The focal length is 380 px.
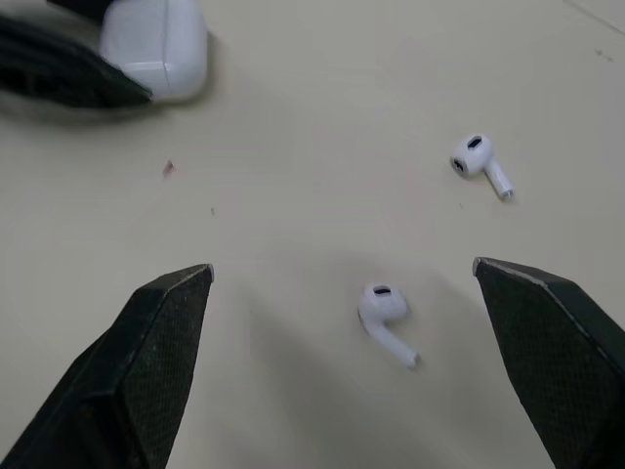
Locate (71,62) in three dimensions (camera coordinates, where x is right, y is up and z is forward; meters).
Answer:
(-0.090, 0.065, 0.141)

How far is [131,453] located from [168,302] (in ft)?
0.084

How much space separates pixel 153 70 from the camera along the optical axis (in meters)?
0.158

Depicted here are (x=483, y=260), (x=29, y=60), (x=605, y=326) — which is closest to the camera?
(x=605, y=326)

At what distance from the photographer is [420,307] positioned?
0.457 ft

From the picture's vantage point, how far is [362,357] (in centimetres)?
13.4

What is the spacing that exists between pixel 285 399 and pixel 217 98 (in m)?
0.131

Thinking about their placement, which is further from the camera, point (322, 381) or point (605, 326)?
point (322, 381)

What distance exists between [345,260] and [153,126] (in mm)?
103

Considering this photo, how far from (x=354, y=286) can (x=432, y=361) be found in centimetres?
3.7

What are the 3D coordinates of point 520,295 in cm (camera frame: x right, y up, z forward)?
(4.4, -1.2, 8.1)

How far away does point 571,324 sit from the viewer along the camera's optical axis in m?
0.065

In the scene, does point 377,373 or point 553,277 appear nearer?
point 553,277

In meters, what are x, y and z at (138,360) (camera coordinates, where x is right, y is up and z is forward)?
(-0.028, -0.020, 0.061)

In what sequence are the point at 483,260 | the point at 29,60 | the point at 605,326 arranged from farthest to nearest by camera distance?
the point at 29,60, the point at 483,260, the point at 605,326

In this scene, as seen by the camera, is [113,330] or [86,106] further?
[86,106]

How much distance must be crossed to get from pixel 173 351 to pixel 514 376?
0.072 metres

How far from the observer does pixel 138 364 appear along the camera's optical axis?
0.199 feet

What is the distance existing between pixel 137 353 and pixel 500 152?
0.164m

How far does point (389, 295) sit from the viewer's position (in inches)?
5.36

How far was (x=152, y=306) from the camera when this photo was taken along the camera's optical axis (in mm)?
70

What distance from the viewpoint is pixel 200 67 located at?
16.7 cm

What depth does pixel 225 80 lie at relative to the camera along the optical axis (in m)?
0.178
